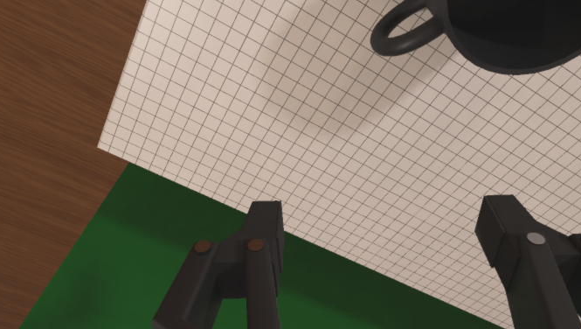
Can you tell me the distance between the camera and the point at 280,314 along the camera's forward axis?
2.147ft

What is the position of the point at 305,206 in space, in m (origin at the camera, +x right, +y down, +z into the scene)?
(0.013, 0.038, 0.379)

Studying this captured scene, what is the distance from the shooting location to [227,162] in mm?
357

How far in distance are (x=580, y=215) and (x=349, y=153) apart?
21.3cm

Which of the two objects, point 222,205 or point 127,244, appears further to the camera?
point 222,205

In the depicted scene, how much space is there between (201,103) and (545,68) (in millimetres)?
228

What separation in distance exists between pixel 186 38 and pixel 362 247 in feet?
0.790

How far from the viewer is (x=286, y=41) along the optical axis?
0.968ft

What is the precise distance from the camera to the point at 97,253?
58.1 centimetres

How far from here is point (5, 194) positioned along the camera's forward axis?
55.77 inches

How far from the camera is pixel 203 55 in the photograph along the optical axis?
1.002ft

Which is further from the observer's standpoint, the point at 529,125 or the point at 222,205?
the point at 222,205

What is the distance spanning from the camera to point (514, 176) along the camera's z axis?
0.345m

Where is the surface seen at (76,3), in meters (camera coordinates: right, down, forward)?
(-0.512, -0.384, 1.044)

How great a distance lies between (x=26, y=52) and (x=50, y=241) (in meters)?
0.714

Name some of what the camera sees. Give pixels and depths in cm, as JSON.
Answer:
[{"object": "mug", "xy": [514, 9], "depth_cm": 26.5}]

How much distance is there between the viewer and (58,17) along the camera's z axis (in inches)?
41.95
